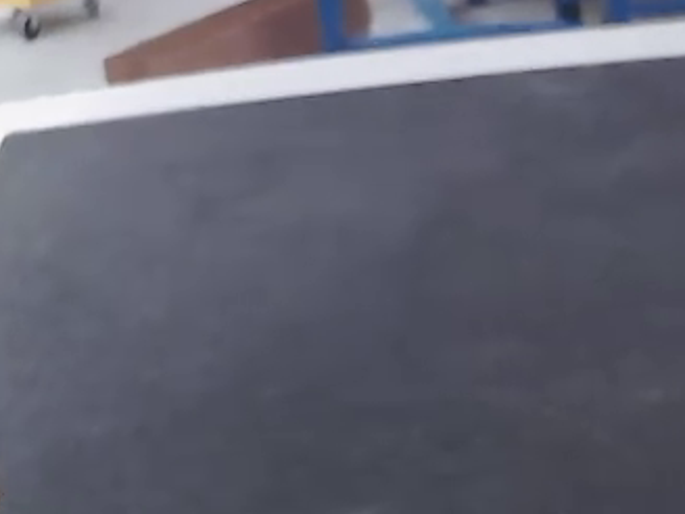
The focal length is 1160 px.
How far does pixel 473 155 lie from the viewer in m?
0.80

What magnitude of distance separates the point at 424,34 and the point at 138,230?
2482 mm

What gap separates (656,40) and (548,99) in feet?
0.68

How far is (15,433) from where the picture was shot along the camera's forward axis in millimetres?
526

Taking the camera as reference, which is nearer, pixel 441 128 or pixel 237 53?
pixel 441 128

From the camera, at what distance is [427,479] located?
0.47 m

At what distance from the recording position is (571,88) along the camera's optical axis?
91.7cm

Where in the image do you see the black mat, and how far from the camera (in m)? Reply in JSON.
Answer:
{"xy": [498, 314], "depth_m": 0.590}

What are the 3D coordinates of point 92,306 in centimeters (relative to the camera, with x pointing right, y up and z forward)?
(-14.3, -2.8, 64.5)

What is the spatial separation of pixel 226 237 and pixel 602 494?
338mm

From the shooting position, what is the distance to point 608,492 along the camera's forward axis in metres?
0.44

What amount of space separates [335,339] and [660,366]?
164mm

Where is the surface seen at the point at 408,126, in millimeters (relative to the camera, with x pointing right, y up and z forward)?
(49, 98, 868)

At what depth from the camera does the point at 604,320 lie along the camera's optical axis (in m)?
0.57

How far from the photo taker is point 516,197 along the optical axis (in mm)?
729

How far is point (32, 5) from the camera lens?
452.6 centimetres

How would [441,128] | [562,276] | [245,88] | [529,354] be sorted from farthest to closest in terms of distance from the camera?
1. [245,88]
2. [441,128]
3. [562,276]
4. [529,354]
